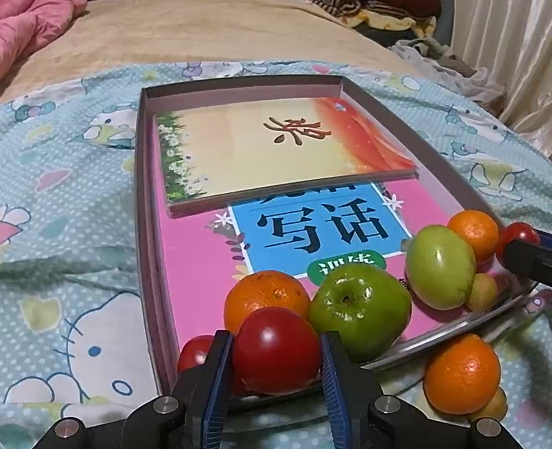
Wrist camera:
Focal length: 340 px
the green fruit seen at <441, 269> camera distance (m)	0.160
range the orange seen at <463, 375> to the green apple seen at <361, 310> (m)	0.068
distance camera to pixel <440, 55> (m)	1.301
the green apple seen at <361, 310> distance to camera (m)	0.123
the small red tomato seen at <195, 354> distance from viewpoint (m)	0.120
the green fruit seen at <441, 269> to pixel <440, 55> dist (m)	1.567
